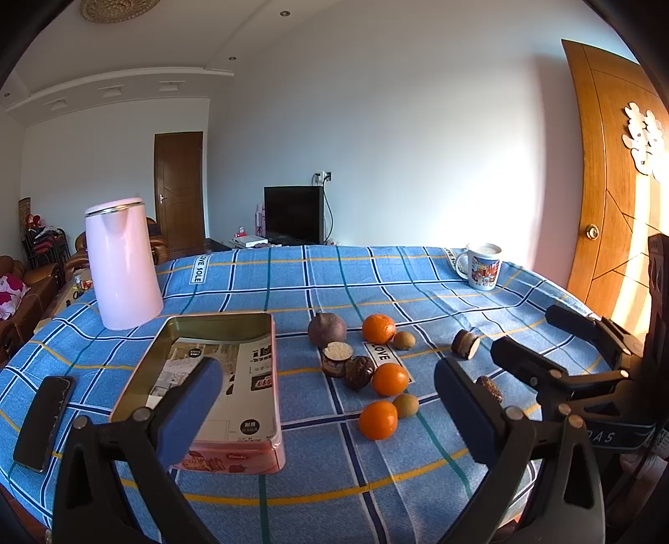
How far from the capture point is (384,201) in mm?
1532

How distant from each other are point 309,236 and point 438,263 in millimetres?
1387

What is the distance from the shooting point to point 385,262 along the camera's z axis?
1.914 ft

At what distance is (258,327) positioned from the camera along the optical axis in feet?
1.10

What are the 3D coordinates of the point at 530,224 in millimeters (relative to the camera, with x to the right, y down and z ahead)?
(976, -299, 911)

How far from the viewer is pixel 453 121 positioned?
103.7 centimetres

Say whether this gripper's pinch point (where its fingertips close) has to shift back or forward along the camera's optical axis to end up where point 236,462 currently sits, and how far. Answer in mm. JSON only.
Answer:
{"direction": "forward", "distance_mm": 20}

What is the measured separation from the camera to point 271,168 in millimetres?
2336

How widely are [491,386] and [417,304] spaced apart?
0.25 m

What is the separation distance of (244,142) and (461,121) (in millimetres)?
2537

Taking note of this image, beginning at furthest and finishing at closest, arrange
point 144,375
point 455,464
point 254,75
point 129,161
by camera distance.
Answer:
point 129,161
point 254,75
point 144,375
point 455,464

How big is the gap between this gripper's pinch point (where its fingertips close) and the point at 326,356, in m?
0.15

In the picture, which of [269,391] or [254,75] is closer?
[269,391]

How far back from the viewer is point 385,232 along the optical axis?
1.59 meters

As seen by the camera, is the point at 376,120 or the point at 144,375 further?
the point at 376,120

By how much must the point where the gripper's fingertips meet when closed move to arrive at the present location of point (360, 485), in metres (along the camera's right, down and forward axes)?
(0.026, 0.120, 0.023)

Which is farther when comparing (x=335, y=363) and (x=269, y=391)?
(x=335, y=363)

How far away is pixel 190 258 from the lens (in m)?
0.53

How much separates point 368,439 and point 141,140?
15.203 feet

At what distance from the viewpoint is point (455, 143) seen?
107.5 centimetres

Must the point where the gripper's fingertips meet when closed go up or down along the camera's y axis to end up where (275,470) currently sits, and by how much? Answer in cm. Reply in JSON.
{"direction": "down", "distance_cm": 11.2}

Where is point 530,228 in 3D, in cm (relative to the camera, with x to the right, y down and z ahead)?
(97.6, -27.8, 91.9)

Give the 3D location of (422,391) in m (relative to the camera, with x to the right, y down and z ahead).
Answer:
(0.106, 0.117, 0.254)

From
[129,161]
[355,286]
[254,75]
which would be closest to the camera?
[355,286]

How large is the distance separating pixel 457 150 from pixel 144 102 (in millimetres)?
4483

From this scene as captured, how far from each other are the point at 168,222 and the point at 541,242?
4.66 meters

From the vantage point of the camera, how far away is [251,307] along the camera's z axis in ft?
1.43
